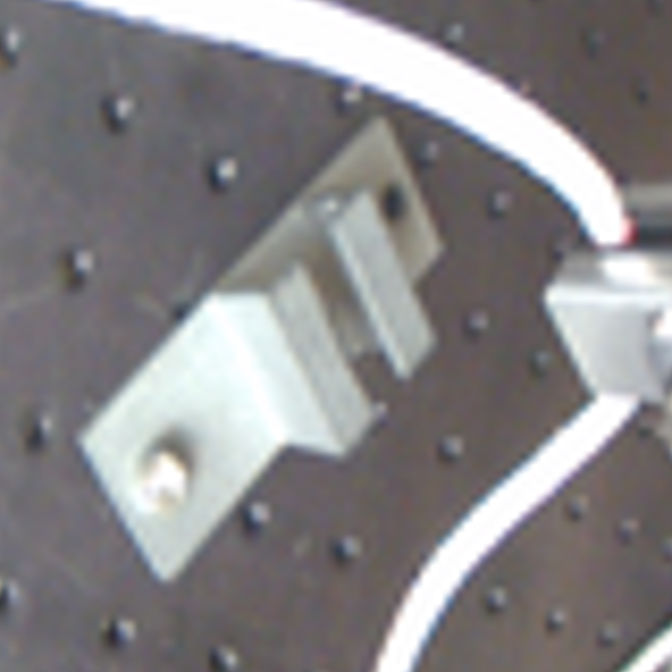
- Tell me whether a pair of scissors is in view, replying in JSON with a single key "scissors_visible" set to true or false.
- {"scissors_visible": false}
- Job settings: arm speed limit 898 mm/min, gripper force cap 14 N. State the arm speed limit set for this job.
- The arm speed limit is 898 mm/min.
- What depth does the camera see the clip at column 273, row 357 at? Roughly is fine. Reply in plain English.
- Estimated at 17 cm.
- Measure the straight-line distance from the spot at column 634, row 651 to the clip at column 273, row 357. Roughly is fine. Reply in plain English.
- Around 15 cm, point to point.
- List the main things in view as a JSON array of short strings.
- ["bent metal bracket with a slot", "white cable", "silvery metal block", "dark board with a grid of small holes"]
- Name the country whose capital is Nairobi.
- Kenya
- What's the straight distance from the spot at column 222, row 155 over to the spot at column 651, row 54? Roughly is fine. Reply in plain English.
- My estimate is 15 cm.
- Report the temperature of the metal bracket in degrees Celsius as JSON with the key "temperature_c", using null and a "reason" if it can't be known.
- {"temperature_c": null, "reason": "A photo can't show how warm the metal is."}
